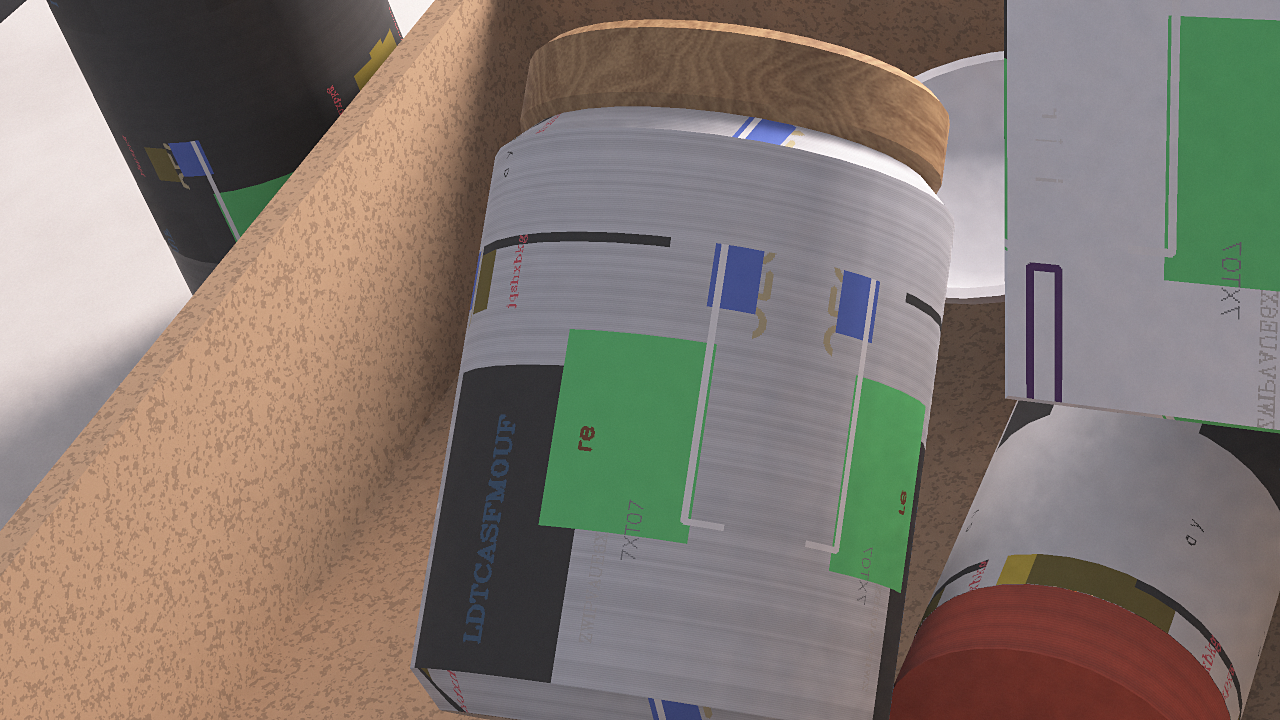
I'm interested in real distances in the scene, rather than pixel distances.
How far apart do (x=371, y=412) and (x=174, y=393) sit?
72 millimetres

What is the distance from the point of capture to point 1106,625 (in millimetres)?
400

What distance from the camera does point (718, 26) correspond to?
1.304 feet

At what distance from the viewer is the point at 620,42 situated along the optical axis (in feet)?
1.318

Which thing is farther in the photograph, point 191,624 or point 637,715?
point 191,624

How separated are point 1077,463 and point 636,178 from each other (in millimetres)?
97

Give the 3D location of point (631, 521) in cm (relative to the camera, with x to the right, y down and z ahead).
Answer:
(-0.1, 2.5, 38.0)

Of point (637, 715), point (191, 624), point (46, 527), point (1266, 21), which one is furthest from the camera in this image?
point (191, 624)

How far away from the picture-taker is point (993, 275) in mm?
513

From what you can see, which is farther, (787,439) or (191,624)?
(191,624)

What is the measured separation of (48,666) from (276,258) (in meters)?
0.108

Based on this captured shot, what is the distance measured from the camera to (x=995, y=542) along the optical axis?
0.422 m

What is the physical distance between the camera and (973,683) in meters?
0.407

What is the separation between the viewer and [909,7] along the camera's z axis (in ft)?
1.915

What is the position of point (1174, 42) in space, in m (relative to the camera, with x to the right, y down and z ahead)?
(0.076, -0.045, 0.350)

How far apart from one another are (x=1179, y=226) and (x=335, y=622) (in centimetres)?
25.0

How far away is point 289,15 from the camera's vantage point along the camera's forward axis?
0.574 m

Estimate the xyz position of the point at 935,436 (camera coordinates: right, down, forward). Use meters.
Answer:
(0.064, 0.017, 0.536)

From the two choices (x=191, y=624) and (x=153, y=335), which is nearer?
(x=191, y=624)

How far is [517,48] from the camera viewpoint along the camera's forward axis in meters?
0.628

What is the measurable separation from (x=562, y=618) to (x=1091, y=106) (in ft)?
0.365

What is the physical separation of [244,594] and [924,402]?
18.8cm

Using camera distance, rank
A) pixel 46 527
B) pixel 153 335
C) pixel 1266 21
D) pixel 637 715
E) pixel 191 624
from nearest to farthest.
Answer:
pixel 1266 21 < pixel 637 715 < pixel 46 527 < pixel 191 624 < pixel 153 335
